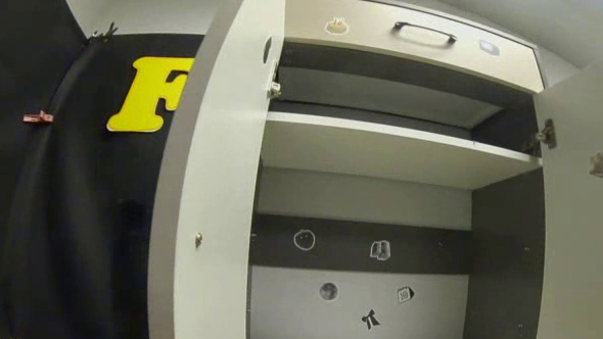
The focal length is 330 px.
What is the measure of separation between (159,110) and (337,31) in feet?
2.21

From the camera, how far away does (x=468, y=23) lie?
1.821 ft

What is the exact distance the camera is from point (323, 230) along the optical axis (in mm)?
684

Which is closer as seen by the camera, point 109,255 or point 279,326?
point 279,326

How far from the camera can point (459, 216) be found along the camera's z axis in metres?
0.69

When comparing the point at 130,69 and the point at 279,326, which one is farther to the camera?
the point at 130,69

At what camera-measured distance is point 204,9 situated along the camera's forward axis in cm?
117.4

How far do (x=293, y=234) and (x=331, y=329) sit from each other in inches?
9.69

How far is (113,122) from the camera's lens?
37.26 inches

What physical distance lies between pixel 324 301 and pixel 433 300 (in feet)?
0.82

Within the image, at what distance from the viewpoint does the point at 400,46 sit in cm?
50.8

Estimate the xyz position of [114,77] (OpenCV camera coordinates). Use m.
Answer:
(-0.679, -0.414, 1.012)

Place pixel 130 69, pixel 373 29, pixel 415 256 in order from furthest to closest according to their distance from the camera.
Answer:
pixel 130 69 → pixel 415 256 → pixel 373 29

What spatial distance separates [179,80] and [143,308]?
31.37 inches

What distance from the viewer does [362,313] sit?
620 mm

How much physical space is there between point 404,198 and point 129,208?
2.450ft

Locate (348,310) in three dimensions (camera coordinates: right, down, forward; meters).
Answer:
(0.092, 0.336, 0.623)

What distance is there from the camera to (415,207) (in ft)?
2.29

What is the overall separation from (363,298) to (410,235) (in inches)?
7.53

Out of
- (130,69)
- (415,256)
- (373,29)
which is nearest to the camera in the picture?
(373,29)

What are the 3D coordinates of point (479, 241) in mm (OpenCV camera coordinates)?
(401, 173, 642)

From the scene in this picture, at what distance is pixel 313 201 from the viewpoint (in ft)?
2.32

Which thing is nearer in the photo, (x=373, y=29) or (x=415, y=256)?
(x=373, y=29)
